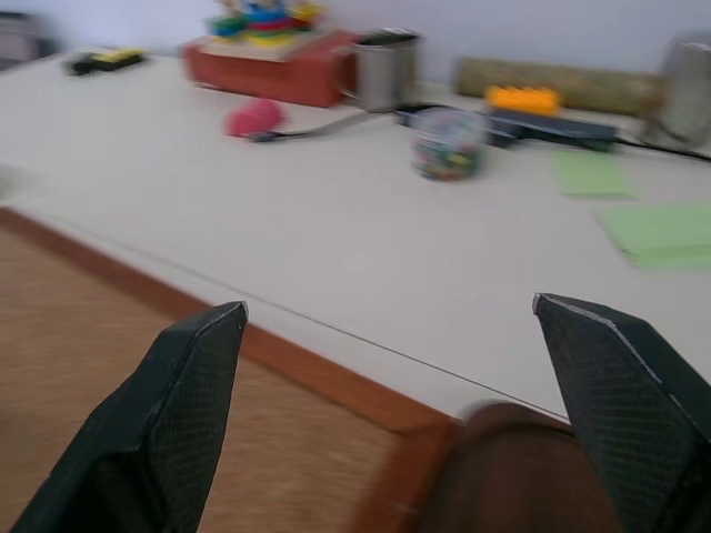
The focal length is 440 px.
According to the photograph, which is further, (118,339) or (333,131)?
(333,131)

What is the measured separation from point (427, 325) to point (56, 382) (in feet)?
0.635

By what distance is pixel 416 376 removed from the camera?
0.723 ft

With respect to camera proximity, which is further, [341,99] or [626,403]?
[341,99]

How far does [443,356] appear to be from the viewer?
22.9cm

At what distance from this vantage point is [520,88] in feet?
1.613

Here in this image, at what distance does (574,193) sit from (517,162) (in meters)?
0.063

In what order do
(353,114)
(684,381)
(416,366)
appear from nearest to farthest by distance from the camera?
(684,381) < (416,366) < (353,114)

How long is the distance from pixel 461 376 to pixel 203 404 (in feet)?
0.550

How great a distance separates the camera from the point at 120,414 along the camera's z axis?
60 mm

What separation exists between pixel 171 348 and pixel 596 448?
0.251 feet

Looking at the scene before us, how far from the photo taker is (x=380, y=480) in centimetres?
17.1

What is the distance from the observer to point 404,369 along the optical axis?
0.224 m

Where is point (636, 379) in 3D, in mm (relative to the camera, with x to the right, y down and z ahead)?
(44, 17, 67)

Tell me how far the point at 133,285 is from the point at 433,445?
0.199 meters

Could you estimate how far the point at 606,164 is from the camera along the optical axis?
392 millimetres

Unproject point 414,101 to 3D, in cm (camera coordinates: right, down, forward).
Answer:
(7.9, -20.2, 53.5)

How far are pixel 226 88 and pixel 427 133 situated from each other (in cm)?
34.3

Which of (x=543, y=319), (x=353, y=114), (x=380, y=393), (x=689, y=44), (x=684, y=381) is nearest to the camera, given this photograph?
(x=684, y=381)

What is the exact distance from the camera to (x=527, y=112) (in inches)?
17.45

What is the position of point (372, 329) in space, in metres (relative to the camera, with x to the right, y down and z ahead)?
(0.013, 0.035, 0.246)

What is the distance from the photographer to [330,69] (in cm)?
49.7

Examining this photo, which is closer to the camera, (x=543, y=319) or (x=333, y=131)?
(x=543, y=319)
